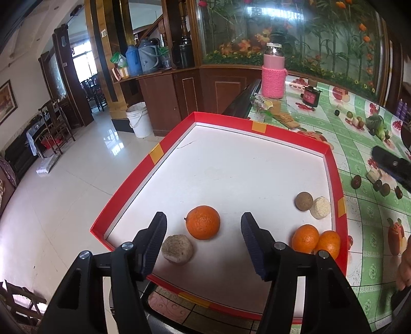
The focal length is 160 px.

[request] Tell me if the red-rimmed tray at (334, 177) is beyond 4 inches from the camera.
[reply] Yes
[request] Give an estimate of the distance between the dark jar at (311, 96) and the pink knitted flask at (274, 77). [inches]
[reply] 5.4
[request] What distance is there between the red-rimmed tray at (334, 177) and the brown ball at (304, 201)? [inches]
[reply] 3.2
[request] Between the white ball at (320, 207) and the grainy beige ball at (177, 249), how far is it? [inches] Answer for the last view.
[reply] 6.4
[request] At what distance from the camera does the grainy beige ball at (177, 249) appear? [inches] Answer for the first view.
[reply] 4.8
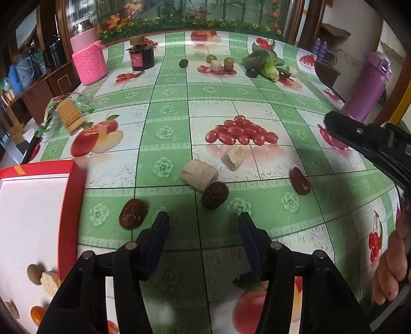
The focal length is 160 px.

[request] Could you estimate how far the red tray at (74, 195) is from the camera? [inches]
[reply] 4.5
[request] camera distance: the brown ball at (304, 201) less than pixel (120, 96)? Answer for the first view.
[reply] Yes
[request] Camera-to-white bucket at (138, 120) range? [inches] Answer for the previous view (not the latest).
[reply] 64.0
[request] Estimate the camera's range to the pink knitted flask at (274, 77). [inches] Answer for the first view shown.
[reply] 14.8
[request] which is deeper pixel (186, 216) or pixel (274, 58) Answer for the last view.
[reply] pixel (274, 58)
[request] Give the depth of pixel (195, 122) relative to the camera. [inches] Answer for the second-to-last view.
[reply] 11.5
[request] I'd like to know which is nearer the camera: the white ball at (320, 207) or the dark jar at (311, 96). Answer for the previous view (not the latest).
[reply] white ball
